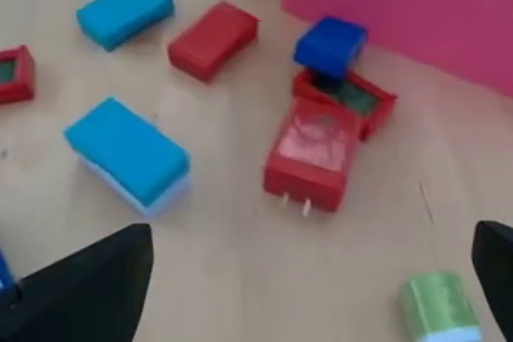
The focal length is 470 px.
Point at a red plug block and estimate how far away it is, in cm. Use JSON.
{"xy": [216, 36], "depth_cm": 31.9}
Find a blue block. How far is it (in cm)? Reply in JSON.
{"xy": [137, 5], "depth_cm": 33.3}
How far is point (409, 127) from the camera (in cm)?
30.9
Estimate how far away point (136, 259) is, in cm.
9.5
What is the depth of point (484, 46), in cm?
30.7
